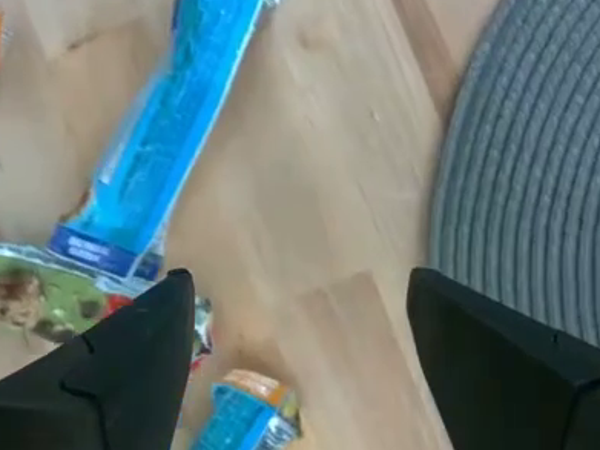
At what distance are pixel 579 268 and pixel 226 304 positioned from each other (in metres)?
0.130

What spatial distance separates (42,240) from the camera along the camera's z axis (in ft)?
0.643

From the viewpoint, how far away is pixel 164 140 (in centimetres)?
16.5

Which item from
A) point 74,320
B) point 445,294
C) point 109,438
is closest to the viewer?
point 109,438

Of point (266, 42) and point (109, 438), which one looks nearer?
point (109, 438)

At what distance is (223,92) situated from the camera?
165 mm

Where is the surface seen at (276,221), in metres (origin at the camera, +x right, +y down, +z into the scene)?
(-0.009, -0.001, 0.191)

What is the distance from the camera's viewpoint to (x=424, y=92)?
0.185 m

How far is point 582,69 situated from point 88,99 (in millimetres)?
183

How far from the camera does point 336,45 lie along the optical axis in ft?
0.606

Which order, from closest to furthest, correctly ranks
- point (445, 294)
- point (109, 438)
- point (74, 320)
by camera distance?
1. point (109, 438)
2. point (445, 294)
3. point (74, 320)

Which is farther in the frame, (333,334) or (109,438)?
(333,334)

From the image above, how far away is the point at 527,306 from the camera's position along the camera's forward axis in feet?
0.619

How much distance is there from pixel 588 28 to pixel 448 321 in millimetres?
145

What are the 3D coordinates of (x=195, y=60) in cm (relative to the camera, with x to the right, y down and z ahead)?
(-3.4, -5.4, 16.2)

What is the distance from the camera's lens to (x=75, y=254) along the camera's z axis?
17.7 cm

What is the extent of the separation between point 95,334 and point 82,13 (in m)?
0.160

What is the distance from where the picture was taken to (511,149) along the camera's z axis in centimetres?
18.4

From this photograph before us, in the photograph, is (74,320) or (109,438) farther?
(74,320)

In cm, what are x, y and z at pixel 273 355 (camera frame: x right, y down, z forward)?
(-1.0, 5.0, 19.6)

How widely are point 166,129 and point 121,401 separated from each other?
117 millimetres

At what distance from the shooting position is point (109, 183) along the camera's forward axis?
0.167m

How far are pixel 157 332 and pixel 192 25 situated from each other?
118 millimetres
